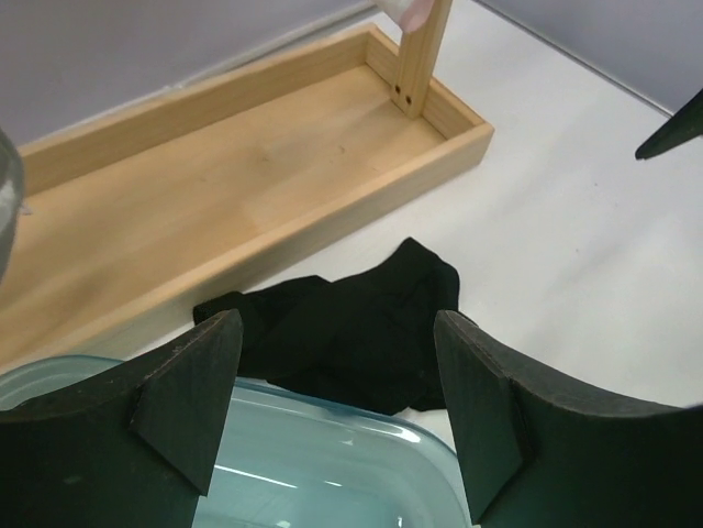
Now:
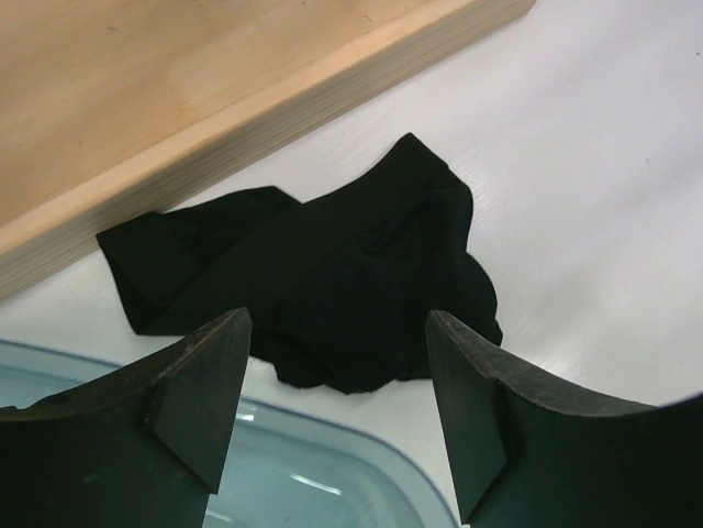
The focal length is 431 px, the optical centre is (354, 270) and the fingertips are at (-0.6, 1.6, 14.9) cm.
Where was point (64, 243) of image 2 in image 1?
[169, 314]
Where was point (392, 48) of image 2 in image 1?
[395, 183]
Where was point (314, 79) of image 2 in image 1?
[346, 202]
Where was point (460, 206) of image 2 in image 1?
[451, 276]
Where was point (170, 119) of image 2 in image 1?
[243, 233]
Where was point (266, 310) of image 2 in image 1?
[318, 350]
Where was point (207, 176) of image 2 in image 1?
[272, 267]
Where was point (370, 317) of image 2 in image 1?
[397, 347]
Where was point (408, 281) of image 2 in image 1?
[421, 323]
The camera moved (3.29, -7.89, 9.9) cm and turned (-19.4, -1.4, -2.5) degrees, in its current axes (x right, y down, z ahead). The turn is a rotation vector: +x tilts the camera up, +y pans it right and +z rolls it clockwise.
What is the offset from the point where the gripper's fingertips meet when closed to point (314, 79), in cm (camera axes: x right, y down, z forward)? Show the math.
Same point in image 1: (346, 202)
Lens distortion: small
With the camera's turn undone = (346, 202) rotated by (19.4, 1.4, 2.5) degrees = (363, 37)
Disparity in x = 363 − 314 = 49 px
Pixels from centre = 363 − 354 = 9 px
Depth = (focal length × move right − pixels from centre × move ahead) ÷ disparity = (431 × 3.29 − 9 × 9.9) ÷ 49 = (1417.99 − 89.1) ÷ 49 = 1328.89 ÷ 49 = 27.1 cm
Right of the camera = (x − centre x) × depth ÷ focal length = (314 − 354) × 27.1 ÷ 431 = -2.5 cm
Down from the camera = (y − centre y) × depth ÷ focal length = (79 − 270) × 27.1 ÷ 431 = -12.0 cm
Offset = (right, down, depth) − fingertips = (-2.5, -12.0, 27.1) − (-0.6, 1.6, 14.9) = (-1.9, -13.6, 12.2) cm
Between the fingers? no
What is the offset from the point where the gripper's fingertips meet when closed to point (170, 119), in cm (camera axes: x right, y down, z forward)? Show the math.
Same point in image 1: (243, 233)
Lens distortion: small
With the camera's turn undone = (243, 233) rotated by (19.4, 1.4, 2.5) degrees = (250, 71)
Disparity in x = 250 − 170 = 80 px
Pixels from centre = 250 − 354 = -104 px
Depth = (focal length × move right − pixels from centre × move ahead) ÷ disparity = (431 × 3.29 − (-104) × 9.9) ÷ 80 = (1417.99 − (-1029.6)) ÷ 80 = 2447.59 ÷ 80 = 30.6 cm
Right of the camera ≈ -13.2 cm
Down from the camera ≈ -10.8 cm
Offset = (right, down, depth) − fingertips = (-13.2, -10.8, 30.6) − (-0.6, 1.6, 14.9) = (-12.6, -12.4, 15.7) cm
Between the fingers? no
